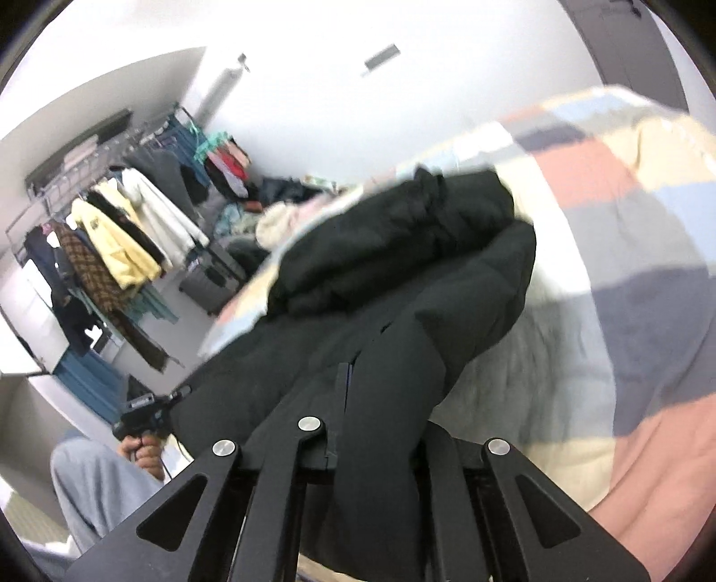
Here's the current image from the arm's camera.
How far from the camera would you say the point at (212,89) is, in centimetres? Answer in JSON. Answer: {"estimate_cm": 152.1}
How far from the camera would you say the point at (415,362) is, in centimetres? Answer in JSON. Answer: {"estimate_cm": 9.5}
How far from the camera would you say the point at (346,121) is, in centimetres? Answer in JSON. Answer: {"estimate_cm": 171.8}
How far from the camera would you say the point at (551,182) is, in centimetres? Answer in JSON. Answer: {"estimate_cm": 35.8}
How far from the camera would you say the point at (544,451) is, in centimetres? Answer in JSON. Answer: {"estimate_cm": 15.6}
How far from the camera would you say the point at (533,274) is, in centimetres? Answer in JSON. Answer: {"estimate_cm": 28.2}
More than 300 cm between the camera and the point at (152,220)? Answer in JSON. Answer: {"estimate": false}
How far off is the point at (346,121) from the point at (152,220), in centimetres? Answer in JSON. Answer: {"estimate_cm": 150.8}
